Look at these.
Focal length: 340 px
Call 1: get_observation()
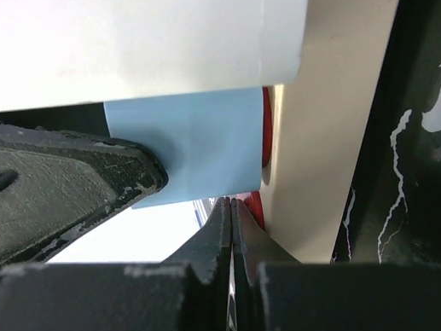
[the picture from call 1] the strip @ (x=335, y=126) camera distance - 3.7 inches
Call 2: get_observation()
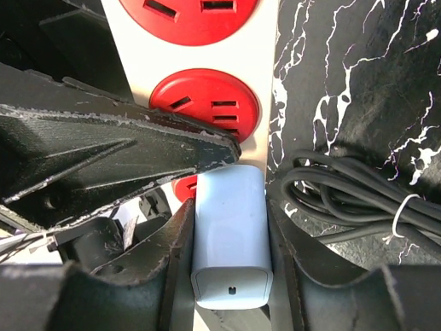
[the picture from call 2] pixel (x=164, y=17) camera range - 3.3 inches
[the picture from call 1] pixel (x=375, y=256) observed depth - 4.5 inches
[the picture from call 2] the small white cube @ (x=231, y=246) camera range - 4.3 inches
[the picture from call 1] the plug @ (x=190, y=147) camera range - 3.7 inches
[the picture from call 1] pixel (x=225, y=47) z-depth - 2.5 inches
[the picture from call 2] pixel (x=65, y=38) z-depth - 4.9 inches
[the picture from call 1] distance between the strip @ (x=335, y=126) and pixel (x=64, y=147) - 2.9 inches
